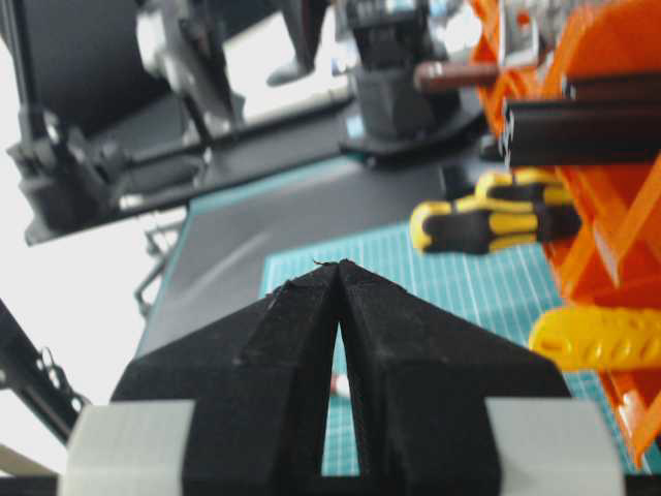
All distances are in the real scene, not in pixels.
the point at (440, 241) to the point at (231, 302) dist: 36.1 cm
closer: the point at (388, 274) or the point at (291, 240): The point at (388, 274)
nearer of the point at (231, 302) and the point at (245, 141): The point at (231, 302)
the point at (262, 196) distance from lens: 80.5 cm
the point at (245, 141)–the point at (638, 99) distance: 77.5 cm
